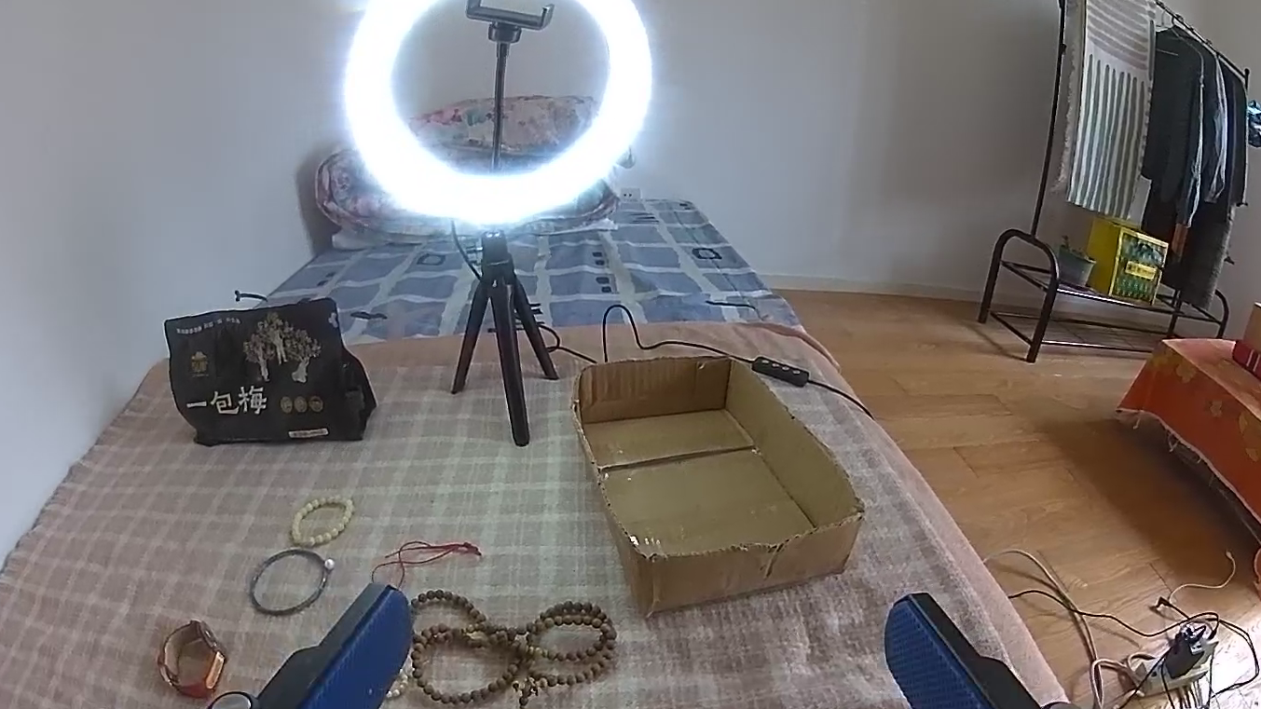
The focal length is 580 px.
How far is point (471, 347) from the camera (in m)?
0.604
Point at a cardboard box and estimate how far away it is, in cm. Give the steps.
Position in the image: (723, 499)
Endpoints: (602, 494), (822, 447)
Span in the image = √((822 − 602)² + (494 − 447)²) = 225 px
True span ≈ 18.7 cm
Depth = focal length × true span / span in the image = 580 × 18.7 / 225 = 48.2 cm
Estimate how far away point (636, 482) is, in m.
0.496
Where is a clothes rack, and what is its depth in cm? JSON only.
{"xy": [1049, 280], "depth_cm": 155.2}
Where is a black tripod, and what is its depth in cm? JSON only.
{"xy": [500, 289], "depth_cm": 53.5}
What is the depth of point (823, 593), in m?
0.395
